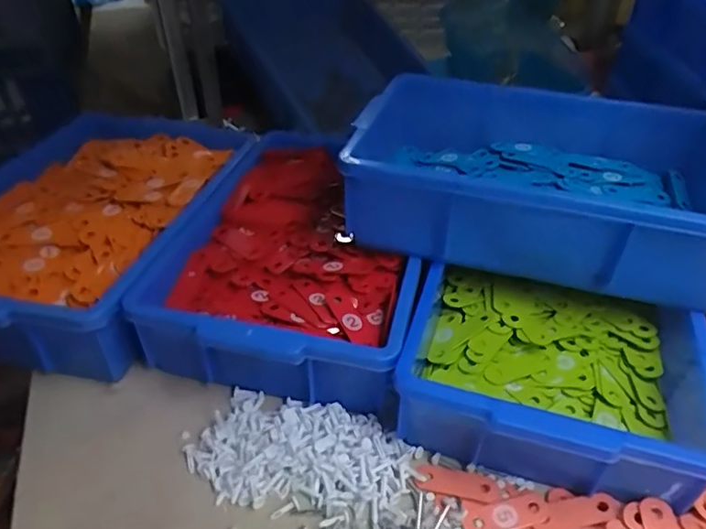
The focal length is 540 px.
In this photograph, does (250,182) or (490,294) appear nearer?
(490,294)

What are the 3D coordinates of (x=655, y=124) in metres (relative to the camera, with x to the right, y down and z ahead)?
(0.335, -0.155, 0.578)

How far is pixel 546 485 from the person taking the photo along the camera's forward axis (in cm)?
43.8

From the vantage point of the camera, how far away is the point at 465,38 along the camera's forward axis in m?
1.04

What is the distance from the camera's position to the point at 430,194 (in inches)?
18.04

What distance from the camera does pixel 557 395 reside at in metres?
0.48

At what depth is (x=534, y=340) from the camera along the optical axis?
0.51 m

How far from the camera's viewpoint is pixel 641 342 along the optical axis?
49.5 cm

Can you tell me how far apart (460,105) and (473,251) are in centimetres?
21.9

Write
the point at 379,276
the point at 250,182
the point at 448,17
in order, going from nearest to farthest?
1. the point at 379,276
2. the point at 250,182
3. the point at 448,17

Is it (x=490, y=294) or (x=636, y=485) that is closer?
(x=636, y=485)

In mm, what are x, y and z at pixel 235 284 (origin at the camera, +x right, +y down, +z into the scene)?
(-113, 19, 524)

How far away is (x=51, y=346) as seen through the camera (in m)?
0.47

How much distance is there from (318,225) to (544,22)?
4.119 feet

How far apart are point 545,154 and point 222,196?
37.5 cm

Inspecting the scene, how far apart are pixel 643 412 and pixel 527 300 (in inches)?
5.68

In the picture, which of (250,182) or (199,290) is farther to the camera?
(250,182)

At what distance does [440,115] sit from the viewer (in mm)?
622

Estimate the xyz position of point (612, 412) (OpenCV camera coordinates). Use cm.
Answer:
(22.9, 13.1, 46.2)

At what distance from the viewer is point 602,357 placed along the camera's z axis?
0.50m

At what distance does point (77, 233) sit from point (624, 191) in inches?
22.88

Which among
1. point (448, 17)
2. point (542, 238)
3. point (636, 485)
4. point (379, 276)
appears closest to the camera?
point (636, 485)

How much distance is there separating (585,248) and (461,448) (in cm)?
20.3
